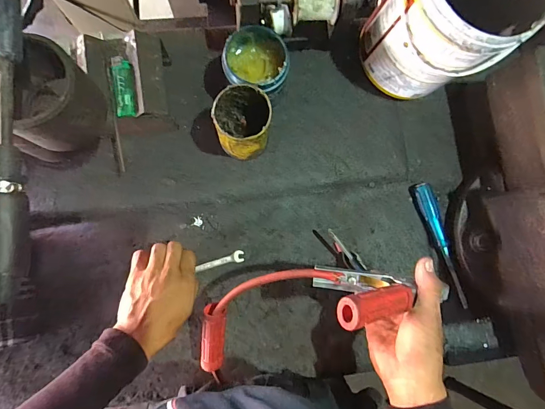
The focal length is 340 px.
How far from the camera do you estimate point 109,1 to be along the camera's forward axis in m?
0.650

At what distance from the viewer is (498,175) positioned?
0.514 meters

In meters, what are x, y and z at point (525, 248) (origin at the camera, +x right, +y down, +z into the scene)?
(0.348, 0.060, 0.455)

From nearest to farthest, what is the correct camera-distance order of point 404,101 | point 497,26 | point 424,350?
1. point 424,350
2. point 497,26
3. point 404,101

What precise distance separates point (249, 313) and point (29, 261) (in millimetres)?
326

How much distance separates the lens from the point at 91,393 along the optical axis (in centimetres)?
36.7

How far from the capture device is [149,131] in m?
0.507

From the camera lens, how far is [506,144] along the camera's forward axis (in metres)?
0.487

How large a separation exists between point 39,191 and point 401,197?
55.9 cm

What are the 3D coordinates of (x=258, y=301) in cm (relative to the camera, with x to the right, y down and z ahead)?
(-2.1, 14.9, 52.0)

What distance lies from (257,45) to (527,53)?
0.373 meters

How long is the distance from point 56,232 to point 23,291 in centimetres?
9.3

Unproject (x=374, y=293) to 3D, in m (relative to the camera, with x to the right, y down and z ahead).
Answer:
(0.103, 0.090, 0.339)

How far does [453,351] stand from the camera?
0.526 meters

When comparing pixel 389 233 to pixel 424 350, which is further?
pixel 389 233

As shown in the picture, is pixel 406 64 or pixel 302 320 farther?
pixel 302 320

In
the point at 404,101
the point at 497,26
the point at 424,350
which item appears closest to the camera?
the point at 424,350

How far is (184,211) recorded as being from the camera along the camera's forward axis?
52.5 centimetres

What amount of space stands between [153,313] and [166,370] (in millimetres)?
148

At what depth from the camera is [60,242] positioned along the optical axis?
0.510m

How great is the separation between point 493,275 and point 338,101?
0.364 m

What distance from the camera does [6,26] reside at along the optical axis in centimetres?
28.2
